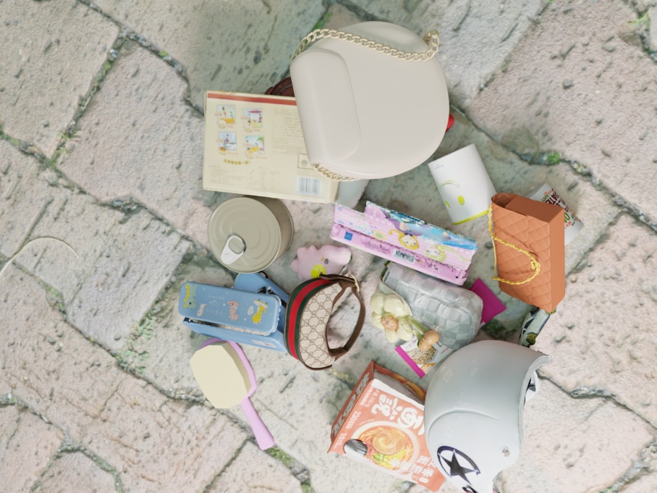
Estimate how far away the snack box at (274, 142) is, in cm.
101.7
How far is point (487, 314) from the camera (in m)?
1.116
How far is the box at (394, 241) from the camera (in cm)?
104.0
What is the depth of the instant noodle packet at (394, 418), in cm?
116.0
